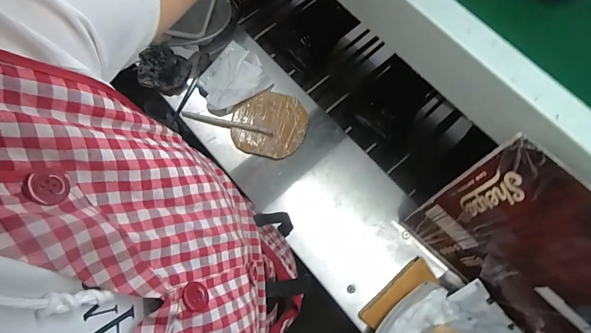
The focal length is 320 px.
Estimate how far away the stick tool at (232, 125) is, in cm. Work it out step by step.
Opposite edges: (181, 114), (272, 133)
True span across the view ~ 19.3 cm
Span in pixels = sqrt((272 - 181)**2 + (133 - 114)**2) = 93 px
Depth = focal length * true span / span in pixels = 320 * 19.3 / 93 = 66.4 cm
